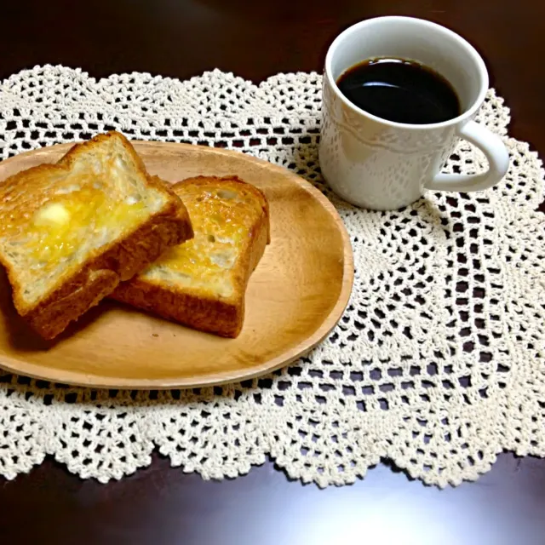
Prompt: Where along the depth axis is the white ceramic mug, counting from the camera? (Unit: meters) Answer in a sentence.
Response: It's roughly 0.587 m from the lens.

Prompt: Where along the depth axis is the toast slice seen at (77,229), counting from the camera? (Unit: meters) Answer in a sentence.
Response: It's roughly 0.570 m from the lens.

Prompt: Where along the depth axis is the wooden plate seen at (127,333), counting from the camera? (Unit: meters) Answer in a sentence.
Response: It's roughly 0.573 m from the lens.

Prompt: Where along the depth axis is the crocheted doily, counting from the camera? (Unit: meters) Answer in a sentence.
Response: It's roughly 0.556 m from the lens.

